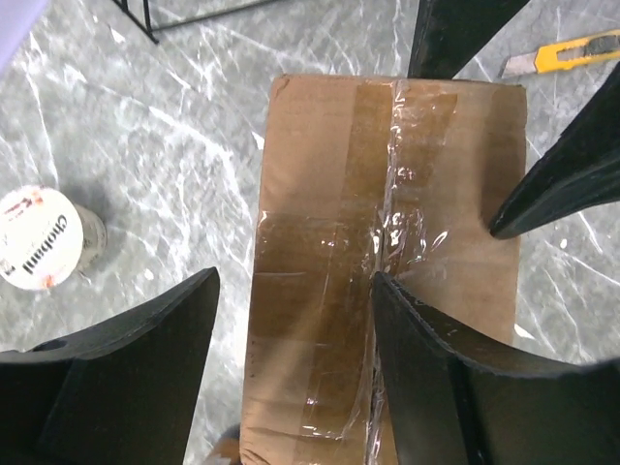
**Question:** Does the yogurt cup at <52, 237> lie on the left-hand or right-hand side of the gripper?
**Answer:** left

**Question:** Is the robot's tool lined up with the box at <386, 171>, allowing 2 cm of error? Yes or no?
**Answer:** no

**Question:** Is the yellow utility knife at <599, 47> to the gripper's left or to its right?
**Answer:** right

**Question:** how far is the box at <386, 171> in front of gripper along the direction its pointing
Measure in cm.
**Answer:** 3 cm

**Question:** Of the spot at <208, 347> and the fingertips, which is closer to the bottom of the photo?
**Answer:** the spot at <208, 347>

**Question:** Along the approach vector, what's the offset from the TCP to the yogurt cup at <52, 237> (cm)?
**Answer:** 13 cm

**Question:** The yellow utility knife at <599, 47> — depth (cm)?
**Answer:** 33 cm

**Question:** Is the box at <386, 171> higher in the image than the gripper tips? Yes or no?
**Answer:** yes

